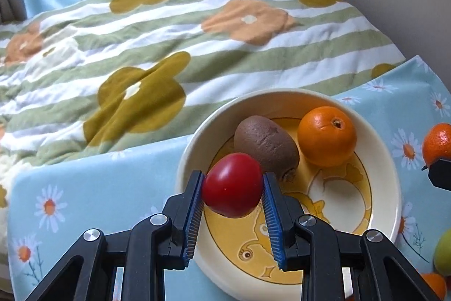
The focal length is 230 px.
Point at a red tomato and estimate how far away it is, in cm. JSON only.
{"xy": [232, 186], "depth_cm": 10.2}
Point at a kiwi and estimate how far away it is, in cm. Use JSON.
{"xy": [258, 137], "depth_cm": 18.3}
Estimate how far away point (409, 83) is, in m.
0.296
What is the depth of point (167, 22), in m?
0.646
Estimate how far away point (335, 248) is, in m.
0.060
